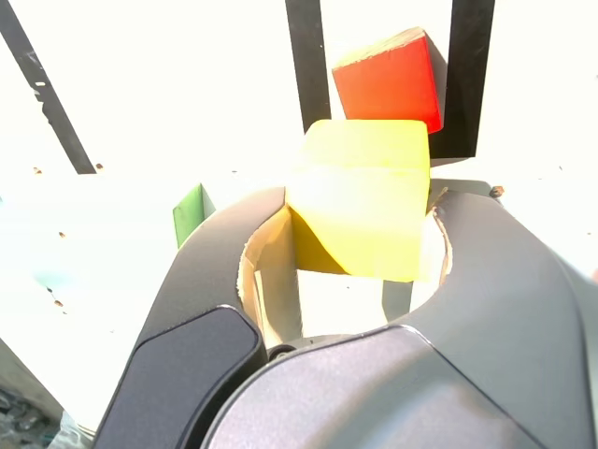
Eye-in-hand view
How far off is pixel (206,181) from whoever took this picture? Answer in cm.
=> 26.0 cm
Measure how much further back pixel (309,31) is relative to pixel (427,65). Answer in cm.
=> 4.2 cm
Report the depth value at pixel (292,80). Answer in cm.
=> 20.5 cm
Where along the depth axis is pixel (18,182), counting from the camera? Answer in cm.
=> 31.0 cm
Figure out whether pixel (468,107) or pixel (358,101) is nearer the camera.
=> pixel (358,101)
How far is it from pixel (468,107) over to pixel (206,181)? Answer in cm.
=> 17.2 cm
